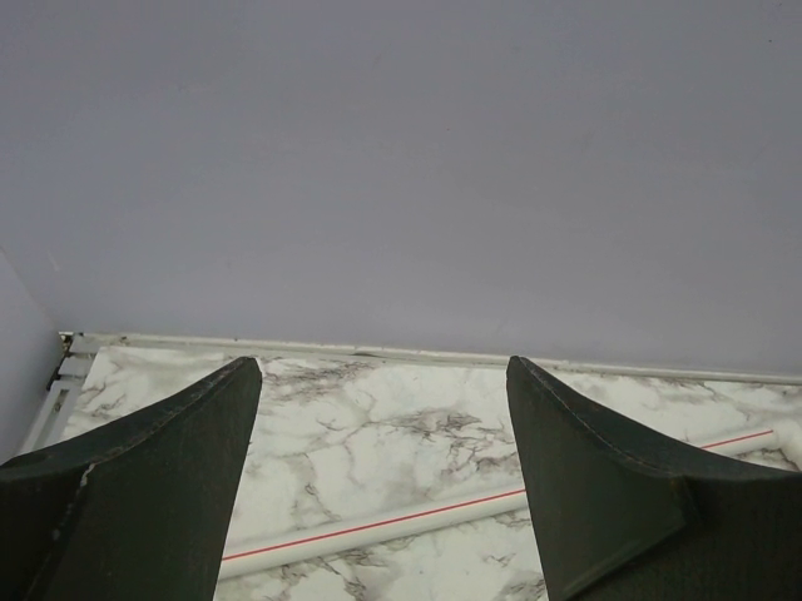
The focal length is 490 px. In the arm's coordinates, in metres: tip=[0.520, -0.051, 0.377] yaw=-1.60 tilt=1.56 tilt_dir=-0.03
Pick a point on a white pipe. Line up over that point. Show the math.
White pipe: at (346, 535)
Going straight down, the gripper lands at: (332, 589)
Gap right in the picture ~ 0.009 m
Gap up in the picture ~ 0.043 m
Picture right, in the arm's axes = (cos(yaw), sin(yaw)) = (cos(-1.60), sin(-1.60)) = (-0.029, -1.000)
Picture up, in the arm's axes = (-sin(yaw), cos(yaw)) = (1.000, -0.029)
Move = gap right * picture right + gap up * picture up = 0.009 * (-0.029, -1.000) + 0.043 * (1.000, -0.029) = (0.043, -0.010) m
New position = tip + move = (0.520, -0.051) + (0.043, -0.010) = (0.563, -0.061) m
Length of the move = sqrt(0.043**2 + (-0.010)**2) = 0.044 m
Lined up before moving (within 0.02 m)? 0.044 >= 0.02, so no
